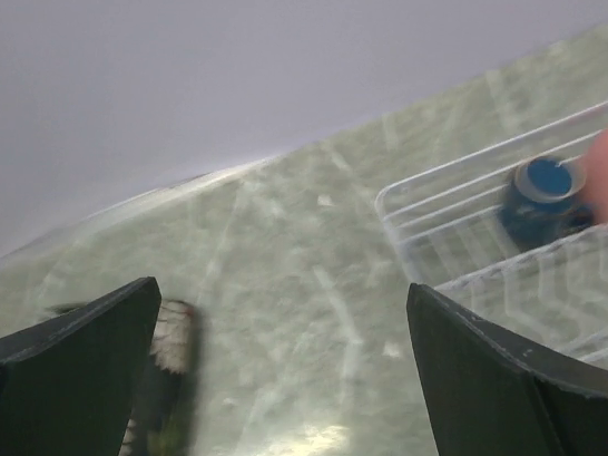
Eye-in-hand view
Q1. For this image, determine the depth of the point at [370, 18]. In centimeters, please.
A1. 47 cm

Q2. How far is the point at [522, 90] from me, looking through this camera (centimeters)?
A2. 56 cm

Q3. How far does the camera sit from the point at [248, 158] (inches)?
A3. 23 in

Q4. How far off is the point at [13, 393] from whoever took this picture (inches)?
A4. 3 in

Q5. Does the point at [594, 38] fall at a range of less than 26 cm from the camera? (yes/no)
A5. no

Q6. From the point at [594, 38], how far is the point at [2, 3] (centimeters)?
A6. 67 cm

